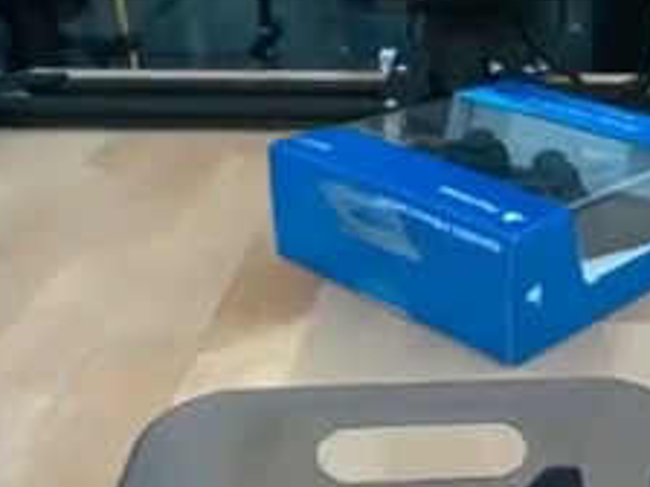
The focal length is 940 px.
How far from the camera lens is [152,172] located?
68.3 cm

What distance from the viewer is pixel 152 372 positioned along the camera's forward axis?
0.436 meters

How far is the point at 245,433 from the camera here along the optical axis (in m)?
0.265

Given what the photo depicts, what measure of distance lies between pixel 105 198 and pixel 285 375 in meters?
0.258

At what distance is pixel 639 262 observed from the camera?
1.479ft

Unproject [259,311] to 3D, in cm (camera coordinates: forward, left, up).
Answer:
(48.4, 3.0, -3.5)

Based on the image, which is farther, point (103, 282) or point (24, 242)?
point (24, 242)

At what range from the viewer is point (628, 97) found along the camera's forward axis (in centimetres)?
72.5

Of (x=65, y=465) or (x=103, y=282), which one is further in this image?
(x=103, y=282)

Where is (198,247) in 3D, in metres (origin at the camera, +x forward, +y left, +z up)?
(0.562, 0.068, -0.004)

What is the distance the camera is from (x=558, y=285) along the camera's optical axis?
1.369 ft

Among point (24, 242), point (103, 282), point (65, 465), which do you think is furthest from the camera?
point (24, 242)

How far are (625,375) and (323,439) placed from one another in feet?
0.612

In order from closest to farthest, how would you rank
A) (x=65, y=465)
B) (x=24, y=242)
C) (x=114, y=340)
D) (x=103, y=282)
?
(x=65, y=465) → (x=114, y=340) → (x=103, y=282) → (x=24, y=242)

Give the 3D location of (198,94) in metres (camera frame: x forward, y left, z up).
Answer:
(0.811, 0.095, 0.118)

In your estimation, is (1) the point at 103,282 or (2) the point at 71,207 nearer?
(1) the point at 103,282

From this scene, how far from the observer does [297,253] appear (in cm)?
52.1

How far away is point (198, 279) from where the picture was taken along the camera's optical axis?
521 mm

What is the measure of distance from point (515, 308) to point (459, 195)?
6.4 centimetres

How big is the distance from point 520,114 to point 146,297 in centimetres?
22.5

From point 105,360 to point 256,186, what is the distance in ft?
0.739

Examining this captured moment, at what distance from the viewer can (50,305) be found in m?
0.504

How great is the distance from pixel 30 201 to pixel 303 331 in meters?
0.259
